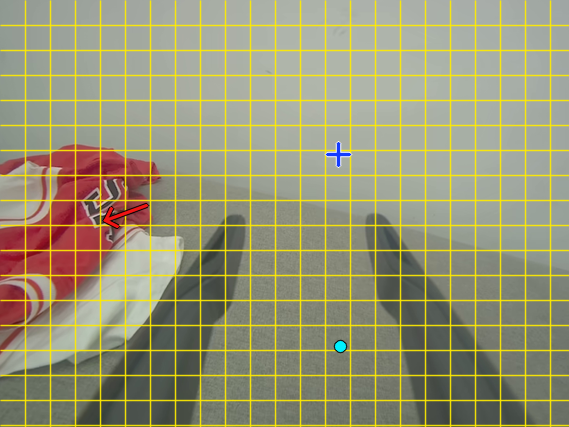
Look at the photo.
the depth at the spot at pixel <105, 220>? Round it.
12 in.

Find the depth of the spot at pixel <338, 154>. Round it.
24 in.

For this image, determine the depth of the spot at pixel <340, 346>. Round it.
11 in.

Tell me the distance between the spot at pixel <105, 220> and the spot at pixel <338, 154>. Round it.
17 in.

